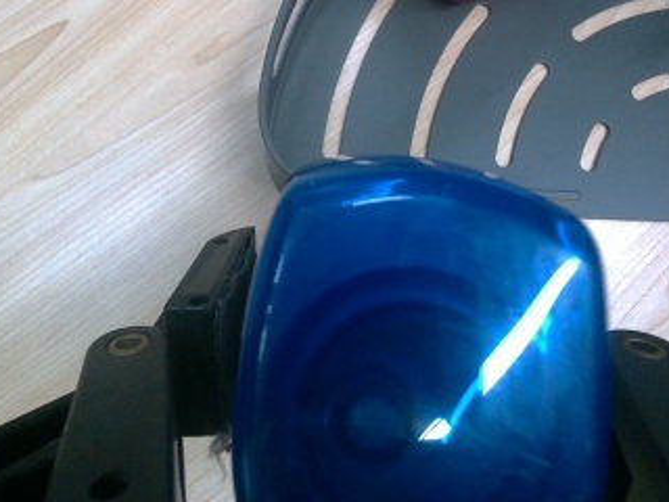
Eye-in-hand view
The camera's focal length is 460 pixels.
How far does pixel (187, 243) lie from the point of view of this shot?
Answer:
20.0 cm
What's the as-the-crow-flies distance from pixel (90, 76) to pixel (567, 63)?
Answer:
22.6 cm
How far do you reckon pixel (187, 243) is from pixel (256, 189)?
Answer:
3.9 cm
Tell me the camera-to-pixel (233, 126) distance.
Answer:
20.7 cm
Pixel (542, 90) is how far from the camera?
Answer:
22.1 cm
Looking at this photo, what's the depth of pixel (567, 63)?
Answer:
22.4 cm
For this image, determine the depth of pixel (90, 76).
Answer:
20.3 cm
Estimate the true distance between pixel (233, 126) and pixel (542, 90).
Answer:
14.8 cm
